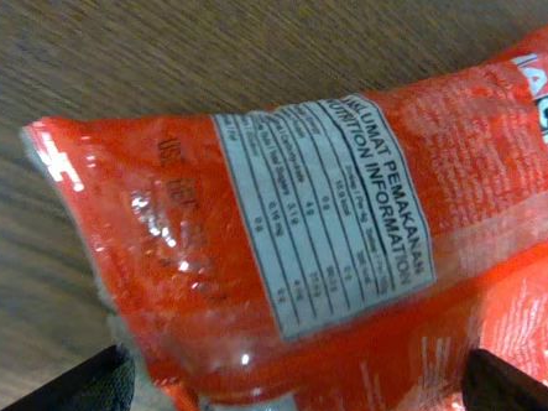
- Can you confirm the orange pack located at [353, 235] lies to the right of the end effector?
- Yes.
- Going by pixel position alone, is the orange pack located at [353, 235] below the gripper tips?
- No.
